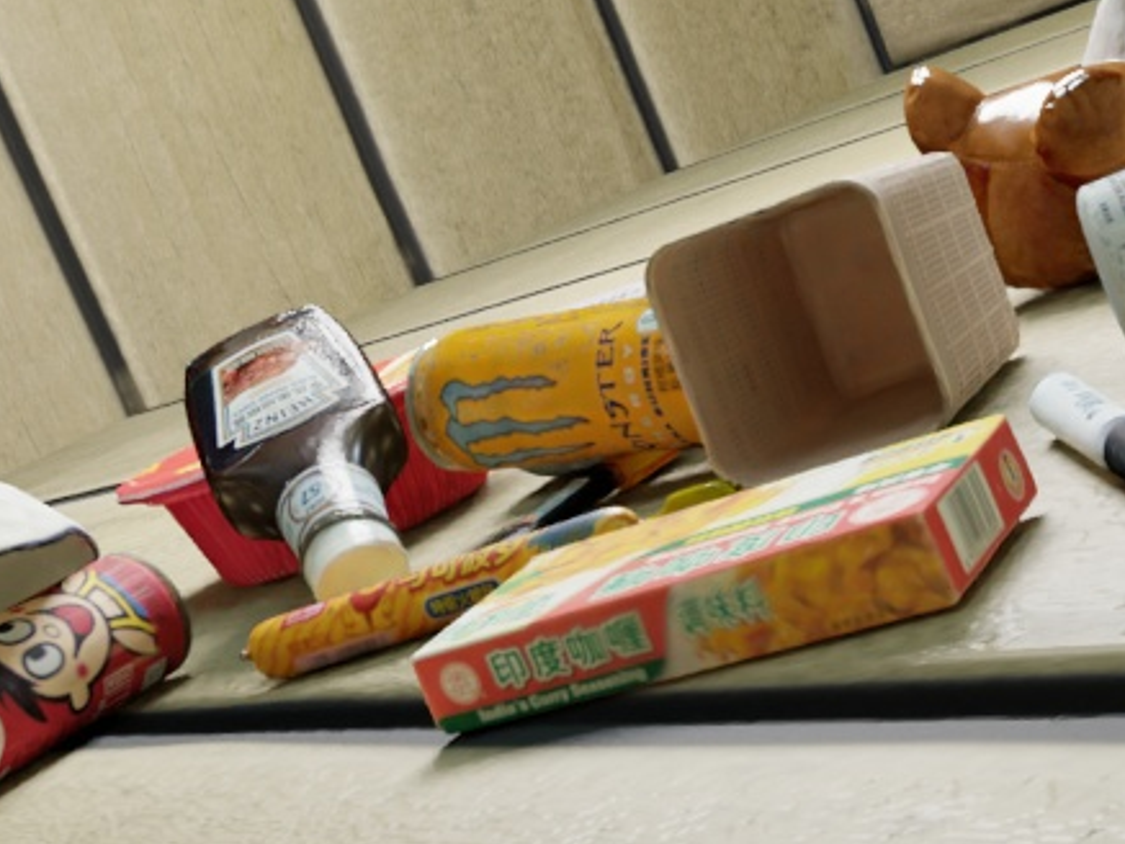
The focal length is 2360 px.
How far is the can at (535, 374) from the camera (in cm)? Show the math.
Endpoints: (409, 420), (678, 372)
True size ≈ 10.4 cm
Size in pixels = sqrt((678 - 409)^2 + (420 - 372)^2) = 273 px
Depth = focal length * true size / size in pixels = 2360 * 10.4 / 273 = 89.9 cm
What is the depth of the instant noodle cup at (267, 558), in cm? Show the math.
Endpoints: (115, 494), (411, 363)
True size ≈ 14.9 cm
Size in pixels = sqrt((411 - 115)^2 + (494 - 363)^2) = 324 px
Depth = focal length * true size / size in pixels = 2360 * 14.9 / 324 = 108.5 cm
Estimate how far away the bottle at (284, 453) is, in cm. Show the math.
Endpoints: (242, 329), (372, 586)
True size ≈ 11.1 cm
Size in pixels = sqrt((372 - 242)^2 + (586 - 329)^2) = 288 px
Depth = focal length * true size / size in pixels = 2360 * 11.1 / 288 = 91.0 cm
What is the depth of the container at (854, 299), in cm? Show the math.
Endpoints: (680, 382), (997, 263)
True size ≈ 11.7 cm
Size in pixels = sqrt((997 - 680)^2 + (382 - 263)^2) = 339 px
Depth = focal length * true size / size in pixels = 2360 * 11.7 / 339 = 81.5 cm
